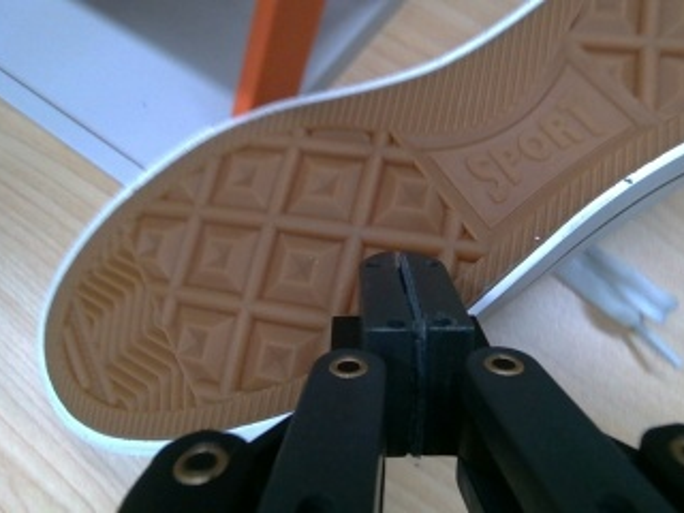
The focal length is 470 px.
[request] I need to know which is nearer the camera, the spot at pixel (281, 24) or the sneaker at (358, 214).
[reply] The sneaker at (358, 214).
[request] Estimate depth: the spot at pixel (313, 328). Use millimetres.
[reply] 96 millimetres.
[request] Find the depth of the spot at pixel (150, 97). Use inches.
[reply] 7.9 inches.
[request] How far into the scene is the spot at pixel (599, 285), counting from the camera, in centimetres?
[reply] 17.1 centimetres.
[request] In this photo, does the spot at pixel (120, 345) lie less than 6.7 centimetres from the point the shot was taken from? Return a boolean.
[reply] False
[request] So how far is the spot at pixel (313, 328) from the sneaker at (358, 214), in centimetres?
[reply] 2.6 centimetres.
